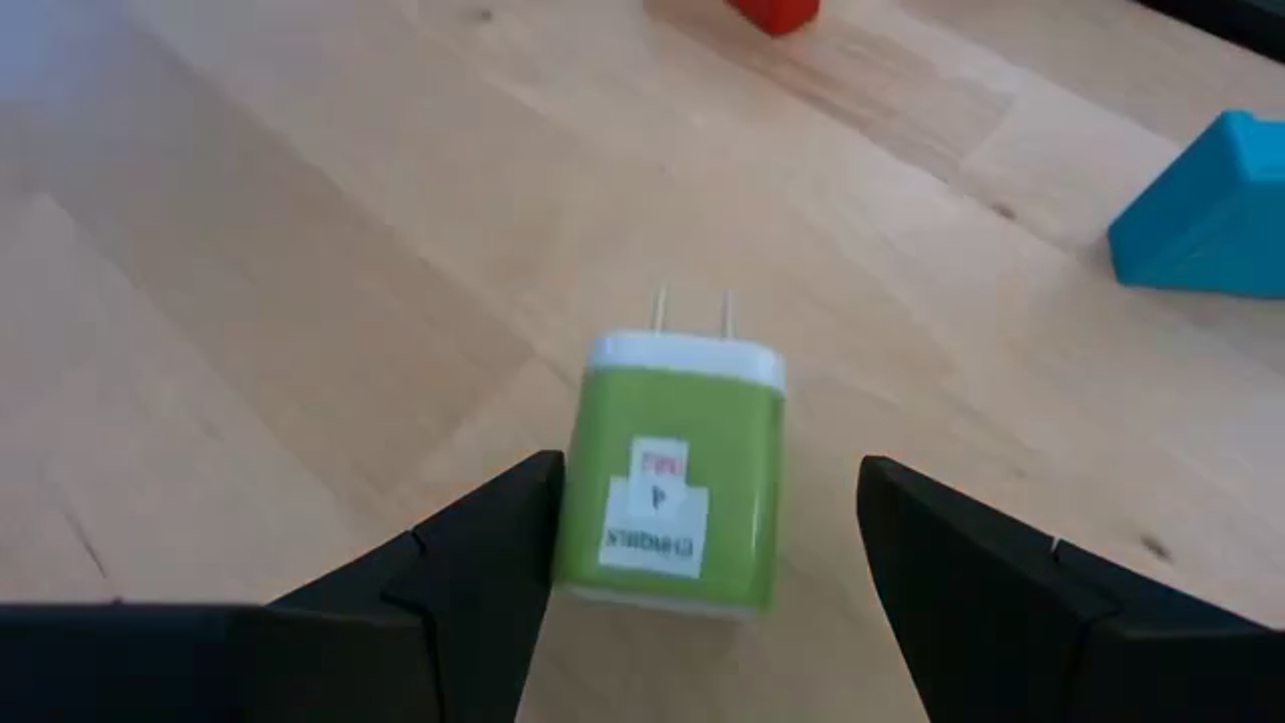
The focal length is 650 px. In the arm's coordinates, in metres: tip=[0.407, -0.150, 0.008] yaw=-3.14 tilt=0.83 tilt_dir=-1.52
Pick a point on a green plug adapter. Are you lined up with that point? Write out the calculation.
Green plug adapter: at (675, 478)
Spot straight below the gripper: (708, 481)
Error right in the picture ≈ -0.005 m
Error up in the picture ≈ -0.006 m
Picture right, in the arm's axes = (cos(yaw), sin(yaw)) = (cos(-3.14), sin(-3.14)) = (-1.000, -0.002)
Picture up, in the arm's axes = (-sin(yaw), cos(yaw)) = (0.002, -1.000)
Move = error right × picture right + error up × picture up = -0.005 × (-1.000, -0.002) + (-0.006) × (0.002, -1.000) = (0.005, 0.006) m
Target = tip + move = (0.407, -0.150) + (0.005, 0.006) = (0.412, -0.144) m
Distance to move = √(0.005² + 0.006²) = 0.008 m
Lined up (within 0.02 m)? 0.008 < 0.02, so yes
